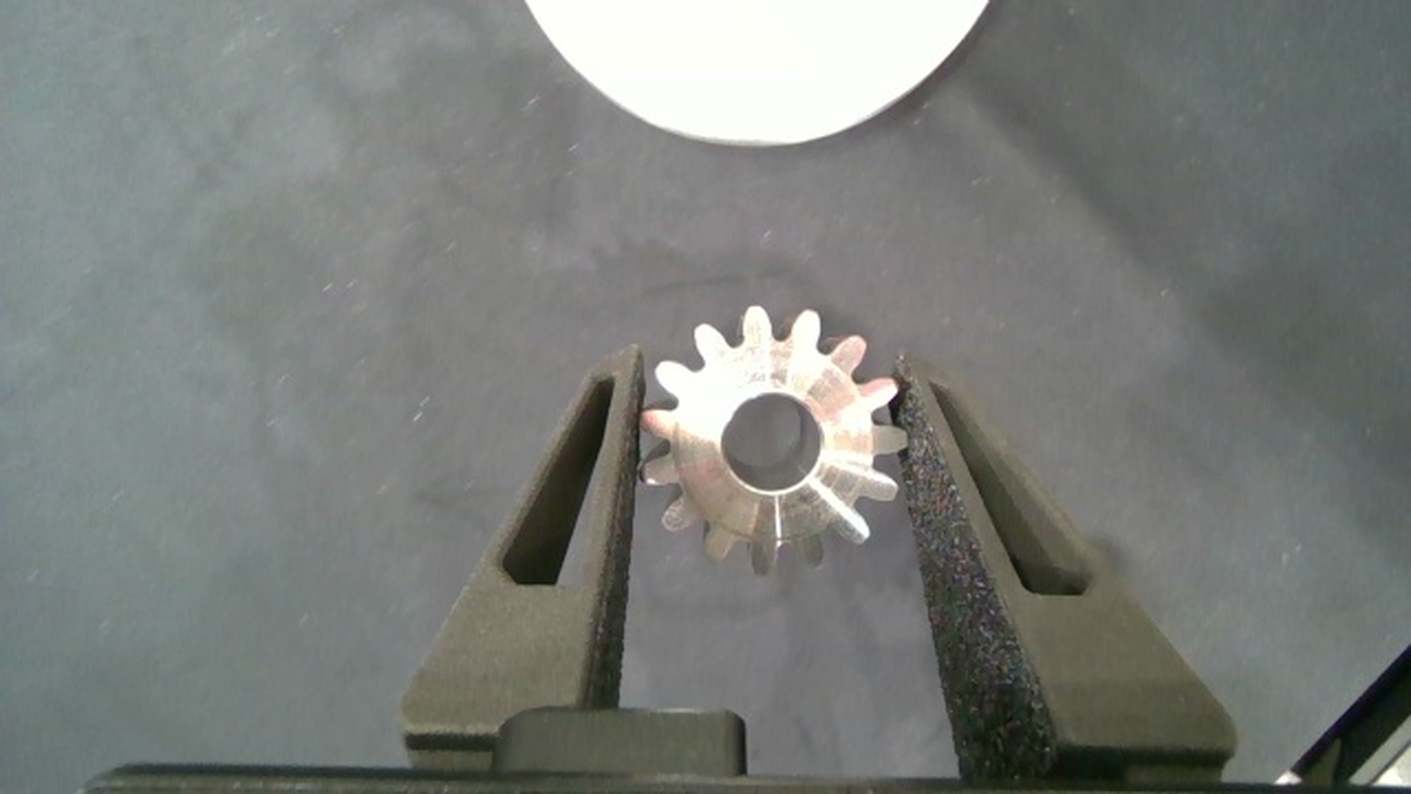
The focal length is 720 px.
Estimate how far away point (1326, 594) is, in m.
0.21
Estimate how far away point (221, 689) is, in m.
0.21
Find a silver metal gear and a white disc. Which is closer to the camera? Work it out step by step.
Silver metal gear: at (766, 503), depth ≈ 10.9 cm
White disc: at (757, 73), depth ≈ 19.3 cm
Depths: 10.9 < 19.3
Closer: silver metal gear
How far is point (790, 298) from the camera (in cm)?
20.4
